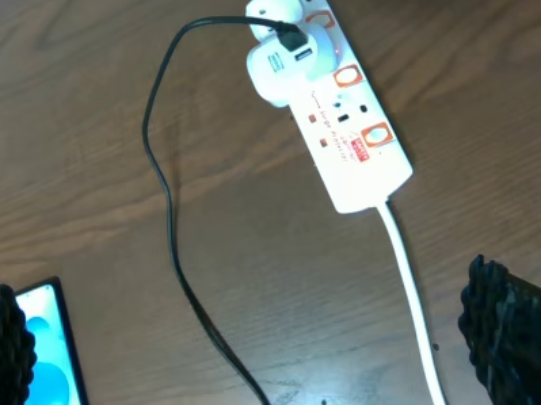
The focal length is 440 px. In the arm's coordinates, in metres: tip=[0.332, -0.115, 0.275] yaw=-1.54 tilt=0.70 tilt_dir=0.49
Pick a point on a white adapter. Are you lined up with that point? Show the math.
White adapter: pixel (308, 79)
Spot straight below the gripper: (353, 264)
Gap right in the image ~ -0.022 m
Gap up in the image ~ 0.139 m
Image right, in the arm's axes = (cos(yaw), sin(yaw)) = (cos(-1.54), sin(-1.54)) = (0.031, -1.000)
Image up, in the arm's axes = (-sin(yaw), cos(yaw)) = (1.000, 0.031)
Move = gap right * image right + gap up * image up = -0.022 * (0.031, -1.000) + 0.139 * (1.000, 0.031) = (0.138, 0.026) m
Goal = tip + move = (0.332, -0.115) + (0.138, 0.026) = (0.470, -0.089) m
Length of the move = sqrt(0.138**2 + 0.026**2) = 0.140 m
Lined up (within 0.02 m)? 0.140 >= 0.02, so no
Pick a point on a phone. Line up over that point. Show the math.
Phone: pixel (58, 384)
Spot straight below the gripper: (353, 264)
Gap right in the image ~ -0.290 m
Gap up in the image ~ -0.125 m
Image right, in the arm's axes = (cos(yaw), sin(yaw)) = (cos(-1.54), sin(-1.54)) = (0.031, -1.000)
Image up, in the arm's axes = (-sin(yaw), cos(yaw)) = (1.000, 0.031)
Move = gap right * image right + gap up * image up = -0.290 * (0.031, -1.000) + (-0.125) * (1.000, 0.031) = (-0.134, 0.286) m
Goal = tip + move = (0.332, -0.115) + (-0.134, 0.286) = (0.198, 0.171) m
Length of the move = sqrt((-0.134)**2 + 0.286**2) = 0.316 m
Lined up already (within 0.02 m)? 0.316 >= 0.02, so no
